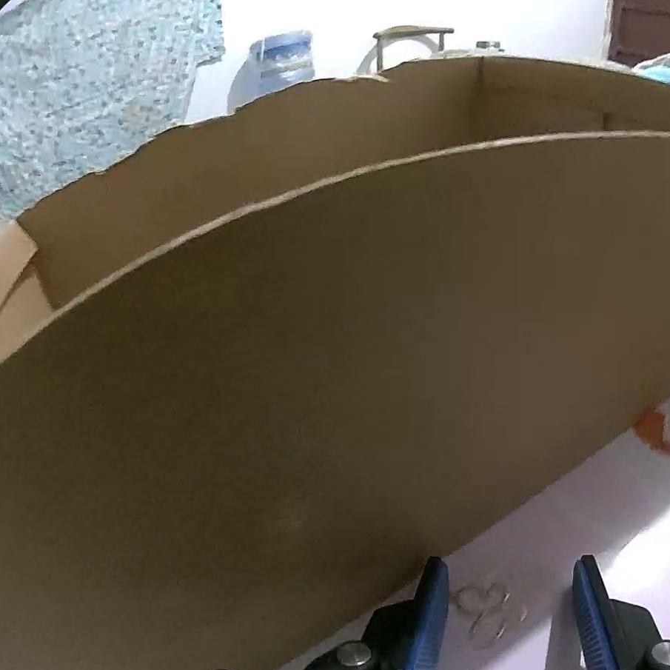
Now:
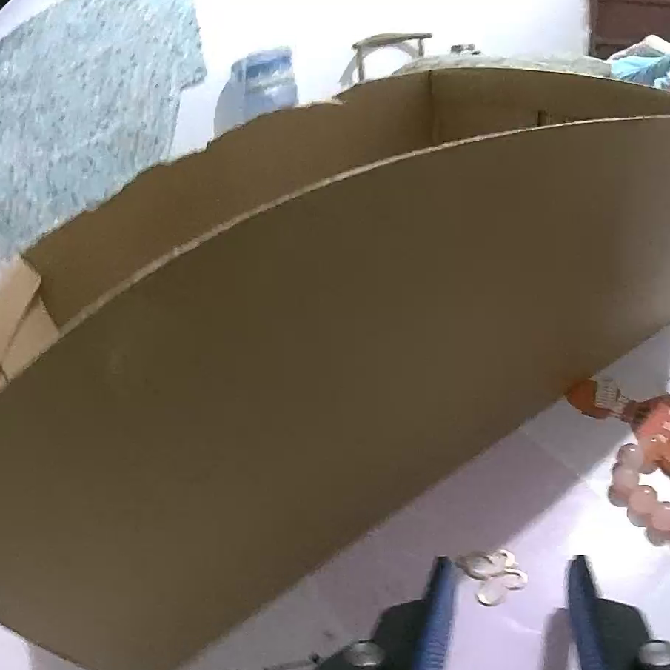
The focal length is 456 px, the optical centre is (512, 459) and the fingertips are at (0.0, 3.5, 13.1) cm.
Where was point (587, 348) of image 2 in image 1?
[650, 377]
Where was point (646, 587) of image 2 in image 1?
out of view
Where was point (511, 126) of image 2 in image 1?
[580, 127]
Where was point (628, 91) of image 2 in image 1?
out of view
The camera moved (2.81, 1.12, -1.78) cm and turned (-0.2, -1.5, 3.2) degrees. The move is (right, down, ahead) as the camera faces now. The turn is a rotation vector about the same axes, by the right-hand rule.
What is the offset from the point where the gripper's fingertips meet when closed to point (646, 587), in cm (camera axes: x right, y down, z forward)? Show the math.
Same point in image 1: out of view, so can't triangulate
Depth: about 13.9 cm
Right of the camera: about 4.3 cm
Down from the camera: about 4.2 cm
From the fingertips = (right, down, depth) - fingertips = (4.3, 4.2, 13.9) - (0.0, 3.5, 13.1) = (4.3, 0.7, 0.8) cm
Between the fingers? maybe
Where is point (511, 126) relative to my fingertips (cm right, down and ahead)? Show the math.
Same point in image 1: (580, 127)
Lens distortion: too large to triangulate
Depth: about 21.9 cm
Right of the camera: about 0.0 cm
Down from the camera: about -19.8 cm
From the fingertips = (right, down, depth) - fingertips = (0.0, -19.8, 21.9) - (0.0, 3.5, 13.1) = (0.0, -23.3, 8.8) cm
Between the fingers? no
